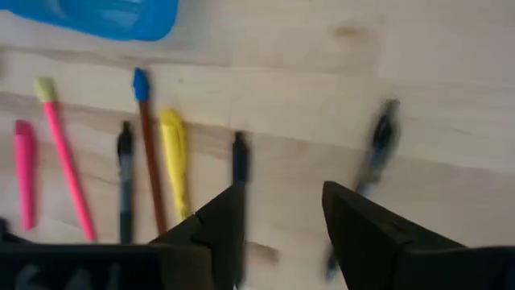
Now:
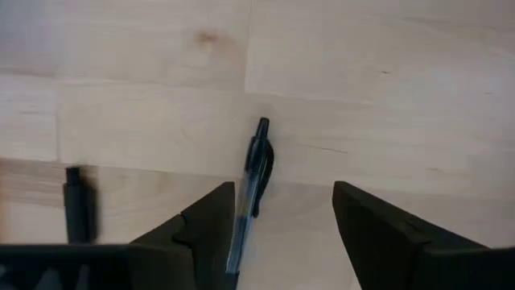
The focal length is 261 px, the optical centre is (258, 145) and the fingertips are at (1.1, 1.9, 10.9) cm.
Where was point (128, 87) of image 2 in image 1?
[280, 73]
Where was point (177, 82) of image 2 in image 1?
[318, 69]
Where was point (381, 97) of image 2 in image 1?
out of view
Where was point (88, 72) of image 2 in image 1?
[252, 62]
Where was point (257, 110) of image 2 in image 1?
[386, 92]
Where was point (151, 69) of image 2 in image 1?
[299, 59]
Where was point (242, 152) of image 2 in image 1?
[371, 128]
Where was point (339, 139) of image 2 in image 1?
[463, 121]
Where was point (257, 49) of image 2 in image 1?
[390, 39]
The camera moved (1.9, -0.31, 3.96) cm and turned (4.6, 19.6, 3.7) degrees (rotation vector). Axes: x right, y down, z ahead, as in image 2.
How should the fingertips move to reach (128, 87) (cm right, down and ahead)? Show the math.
Match in image 1: (280, 73)
Lens distortion: small
Corrected for the turn = (280, 73) rotated by (-4.6, -19.6, -3.7) degrees = (185, 95)
Shift in x = 185 - 128 = 57 px
Pixels from centre = 185 - 258 = -73 px
Depth = (focal length * move right - pixels from centre * move ahead) / shift = (261 * 1.9 - (-73) * 3.96) / 57 = (495.9 - (-289.08)) / 57 = 784.98 / 57 = 13.8 cm
Right of the camera = (x - centre x) * depth / focal length = (128 - 258) * 13.8 / 261 = -6.9 cm
Down from the camera = (y - centre y) * depth / focal length = (87 - 145) * 13.8 / 261 = -3.1 cm
From the fingertips = (right, down, depth) - fingertips = (-6.9, -3.1, 13.8) - (1.1, 1.9, 10.9) = (-8.0, -5.0, 2.9) cm
Between the fingers? no
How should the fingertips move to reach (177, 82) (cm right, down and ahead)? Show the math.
Match in image 1: (318, 69)
Lens distortion: small
Corrected for the turn = (318, 69) rotated by (-4.6, -19.6, -3.7) degrees = (223, 92)
Shift in x = 223 - 177 = 46 px
Pixels from centre = 223 - 258 = -35 px
Depth = (focal length * move right - pixels from centre * move ahead) / shift = (261 * 1.9 - (-35) * 3.96) / 46 = (495.9 - (-138.6)) / 46 = 634.5 / 46 = 13.8 cm
Right of the camera = (x - centre x) * depth / focal length = (177 - 258) * 13.8 / 261 = -4.3 cm
Down from the camera = (y - centre y) * depth / focal length = (82 - 145) * 13.8 / 261 = -3.3 cm
From the fingertips = (right, down, depth) - fingertips = (-4.3, -3.3, 13.8) - (1.1, 1.9, 10.9) = (-5.4, -5.2, 2.9) cm
Between the fingers? no
